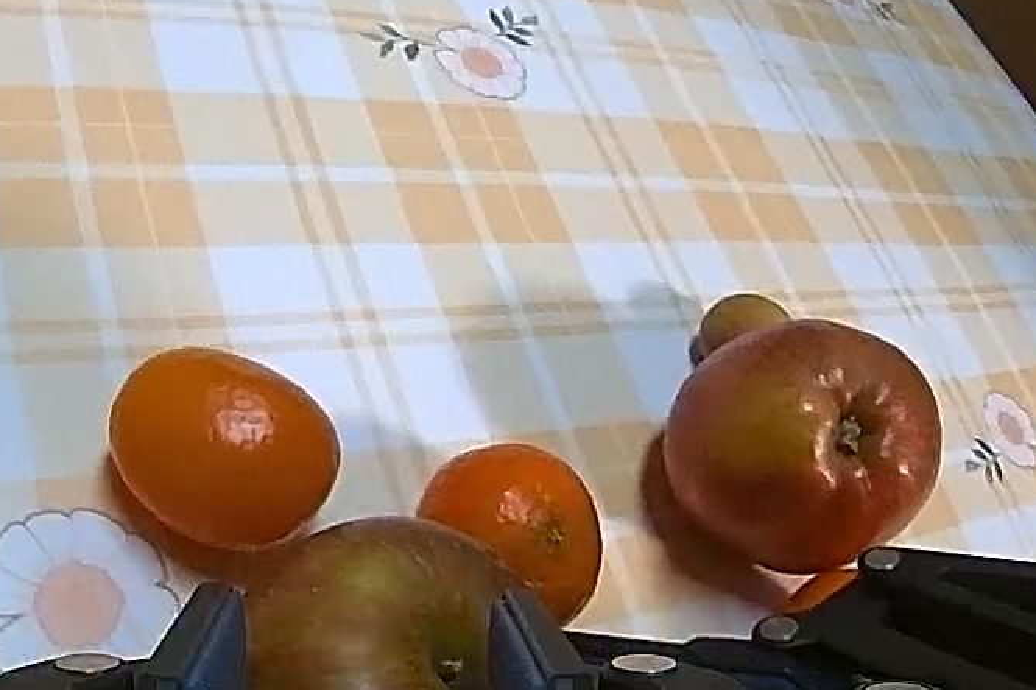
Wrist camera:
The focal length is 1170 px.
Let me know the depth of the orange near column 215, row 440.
about 21.0 cm
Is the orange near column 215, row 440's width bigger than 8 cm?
no
